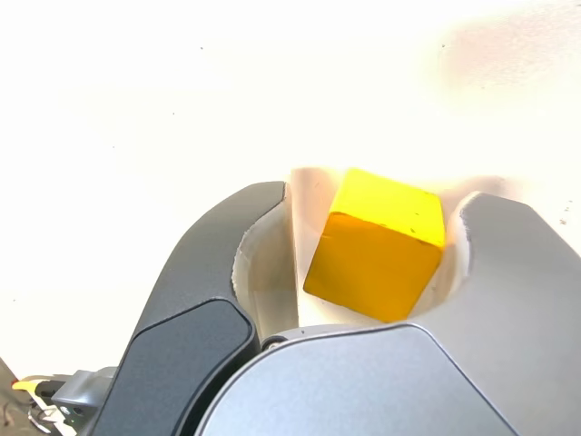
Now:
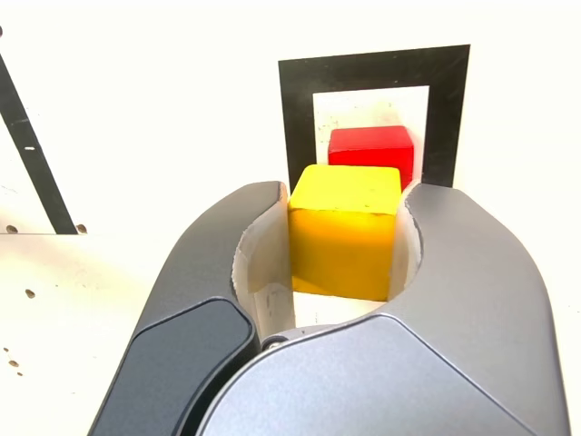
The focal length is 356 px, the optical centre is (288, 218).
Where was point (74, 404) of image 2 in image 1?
out of view
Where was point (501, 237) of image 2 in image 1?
moved
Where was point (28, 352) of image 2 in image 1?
out of view
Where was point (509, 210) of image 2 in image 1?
out of view
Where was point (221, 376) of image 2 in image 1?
on the gripper
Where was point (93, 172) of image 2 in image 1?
out of view
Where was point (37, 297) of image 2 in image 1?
out of view
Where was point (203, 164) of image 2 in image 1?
out of view
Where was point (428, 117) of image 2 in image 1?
out of view
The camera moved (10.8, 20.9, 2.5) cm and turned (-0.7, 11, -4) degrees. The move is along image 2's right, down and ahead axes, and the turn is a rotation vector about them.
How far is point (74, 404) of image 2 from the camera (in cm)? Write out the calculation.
Match in image 1: out of view, so can't triangulate
Depth by eye ~ 38.8 cm
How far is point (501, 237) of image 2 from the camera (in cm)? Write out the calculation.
Match in image 1: it moved, so can't triangulate
Depth by eye ~ 7.9 cm
